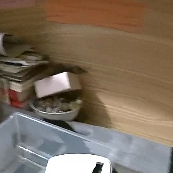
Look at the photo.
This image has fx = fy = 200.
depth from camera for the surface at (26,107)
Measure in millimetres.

403 mm.

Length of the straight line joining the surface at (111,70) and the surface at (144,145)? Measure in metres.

0.166 m.

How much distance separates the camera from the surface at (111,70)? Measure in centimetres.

41.9 cm.

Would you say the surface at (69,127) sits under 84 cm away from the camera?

Yep.

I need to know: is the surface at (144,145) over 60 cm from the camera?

Nope.

